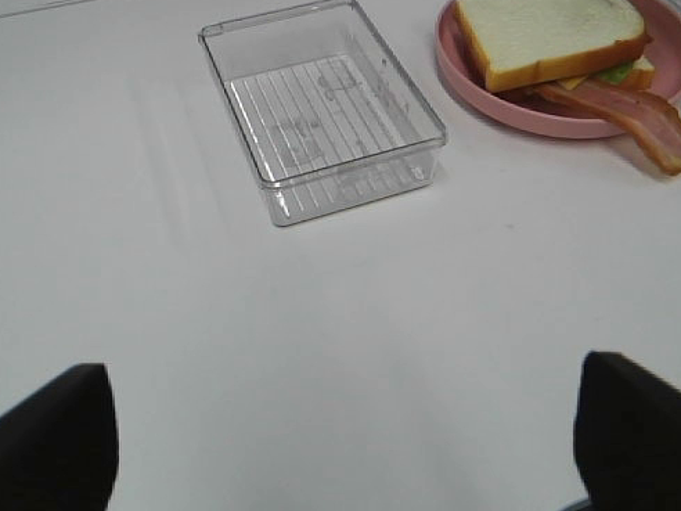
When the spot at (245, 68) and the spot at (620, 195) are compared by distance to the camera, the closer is the spot at (620, 195).
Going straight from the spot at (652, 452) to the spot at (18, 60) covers 24.5 in.
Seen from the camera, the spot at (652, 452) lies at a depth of 3.8 in.
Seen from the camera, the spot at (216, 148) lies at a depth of 20.5 in.
